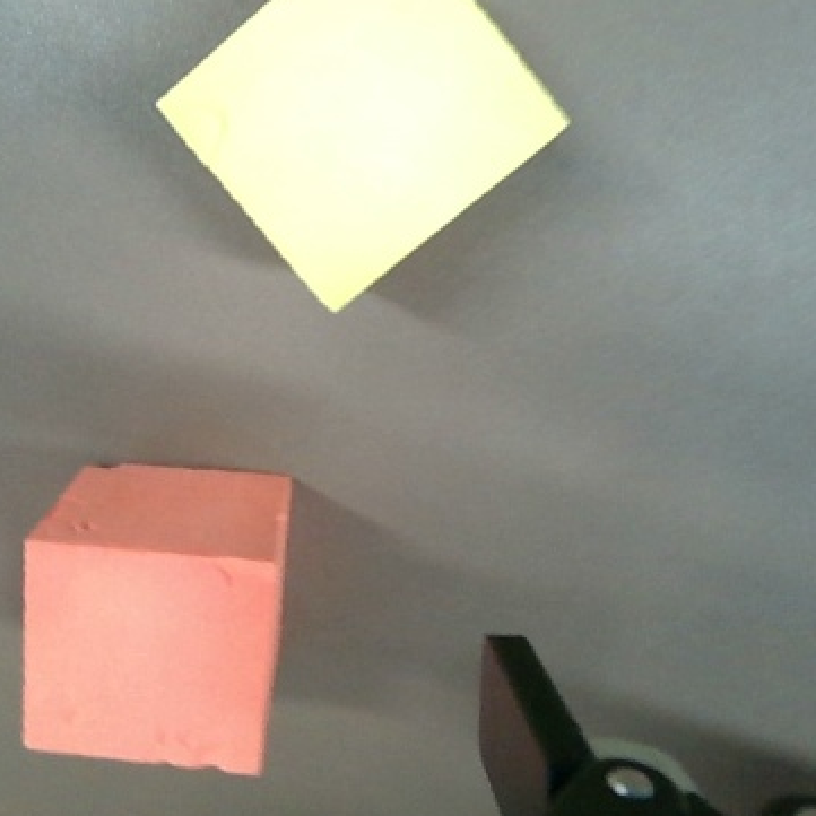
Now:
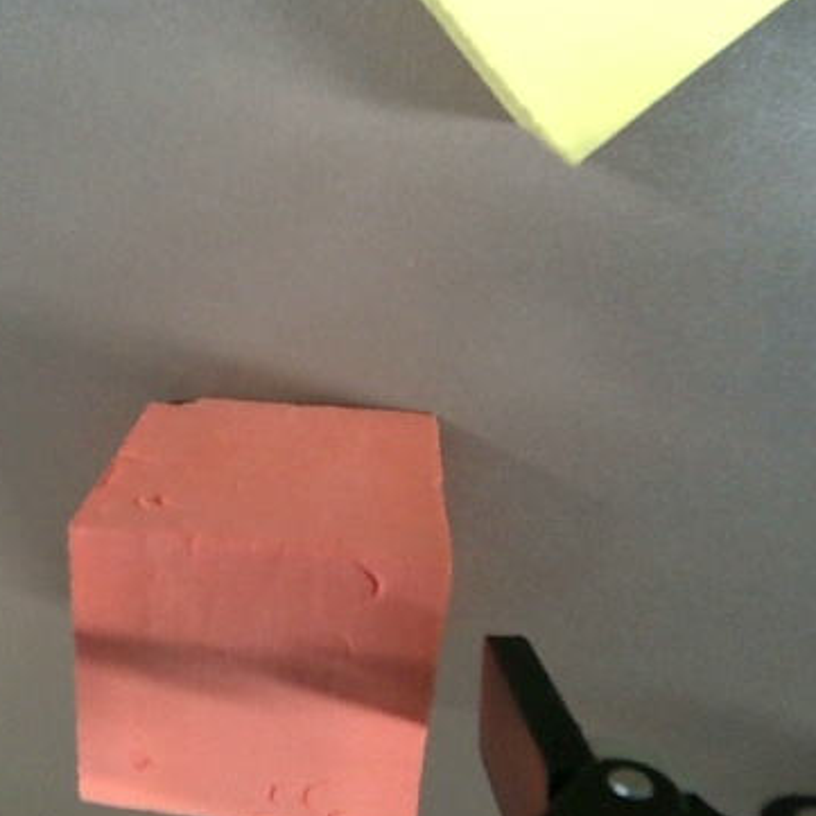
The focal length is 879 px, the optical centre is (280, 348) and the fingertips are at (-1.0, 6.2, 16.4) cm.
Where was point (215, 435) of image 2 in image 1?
[131, 487]
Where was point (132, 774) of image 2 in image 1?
[62, 726]
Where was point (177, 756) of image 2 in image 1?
[94, 710]
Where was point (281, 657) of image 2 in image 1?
[167, 634]
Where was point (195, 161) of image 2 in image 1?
[119, 296]
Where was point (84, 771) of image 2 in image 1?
[28, 725]
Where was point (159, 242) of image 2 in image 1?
[93, 351]
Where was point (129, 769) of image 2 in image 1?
[60, 722]
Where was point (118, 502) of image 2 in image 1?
[60, 527]
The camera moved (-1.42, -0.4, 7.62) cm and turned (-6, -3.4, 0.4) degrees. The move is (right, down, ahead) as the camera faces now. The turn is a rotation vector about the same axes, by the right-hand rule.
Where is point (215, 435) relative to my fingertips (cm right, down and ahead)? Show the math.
In image 1: (131, 487)
Lens distortion: small
With the camera's turn undone = (131, 487) rotated by (6, 3.4, -0.4) degrees = (186, 394)
Parallax in y = 394 - 435 = -41 px
Pixels from centre = 394 - 348 = 46 px
Depth = (focal length · move down - pixels from centre · move ahead) / parallax = (879 · (-0.4) - 46 · 7.62) / (-41) = (-351.6 - 350.52) / (-41) = -702.12 / (-41) = 17.1 cm
Right of the camera = (x - centre x) · depth / focal length = (215 - 280) · 17.1 / 879 = -1.3 cm
Down from the camera = (y - centre y) · depth / focal length = (435 - 348) · 17.1 / 879 = 1.7 cm
From the fingertips = (right, down, depth) - fingertips = (-1.3, 1.7, 17.1) - (-1.0, 6.2, 16.4) = (-0.3, -4.5, 0.7) cm
If I closed now, would that point be between the fingertips? no
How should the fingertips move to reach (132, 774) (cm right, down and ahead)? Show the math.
In image 1: (62, 726)
Lens distortion: small
With the camera's turn undone = (62, 726) rotated by (6, 3.4, -0.4) degrees = (126, 619)
Parallax in y = 619 - 774 = -155 px
Pixels from centre = 619 - 348 = 271 px
Depth = (focal length · move down - pixels from centre · move ahead) / parallax = (879 · (-0.4) - 271 · 7.62) / (-155) = (-351.6 - 2065.02) / (-155) = -2416.62 / (-155) = 15.6 cm
Right of the camera = (x - centre x) · depth / focal length = (132 - 280) · 15.6 / 879 = -2.6 cm
Down from the camera = (y - centre y) · depth / focal length = (774 - 348) · 15.6 / 879 = 7.6 cm
From the fingertips = (right, down, depth) - fingertips = (-2.6, 7.6, 15.6) - (-1.0, 6.2, 16.4) = (-1.6, 1.4, -0.8) cm
If I closed now, would that point be between the fingertips? maybe
